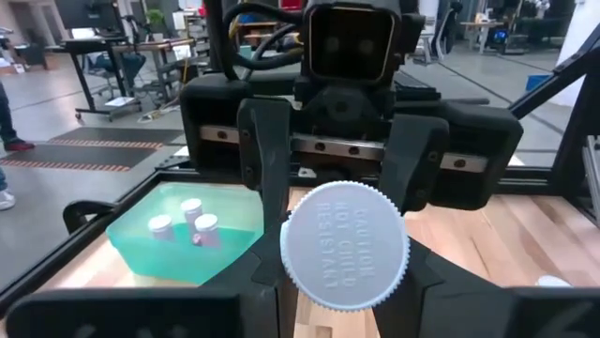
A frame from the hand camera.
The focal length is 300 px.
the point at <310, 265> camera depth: 62 mm
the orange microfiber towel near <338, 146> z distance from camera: Not in frame
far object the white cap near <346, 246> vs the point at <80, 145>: The point at <80, 145>
